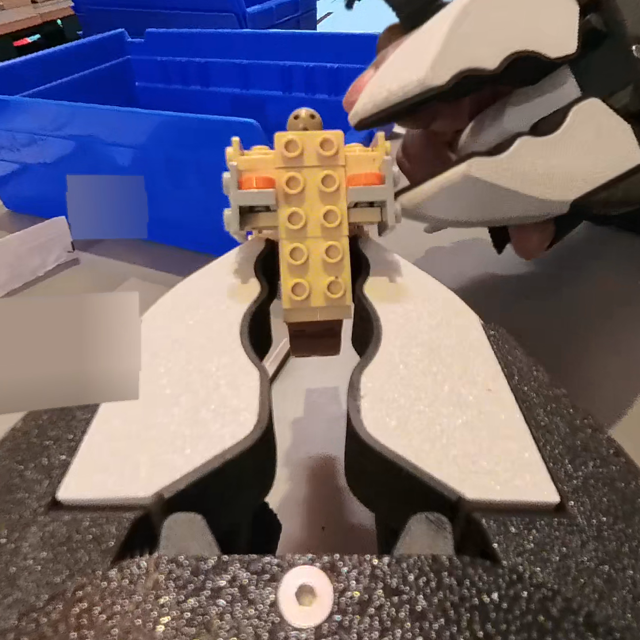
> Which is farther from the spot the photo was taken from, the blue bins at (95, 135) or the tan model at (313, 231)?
The blue bins
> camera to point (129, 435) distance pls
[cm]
7.2 centimetres
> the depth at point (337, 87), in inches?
14.8 inches
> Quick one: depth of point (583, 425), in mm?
75 millimetres
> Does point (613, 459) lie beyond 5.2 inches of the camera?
No
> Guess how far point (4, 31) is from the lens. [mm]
1608 millimetres
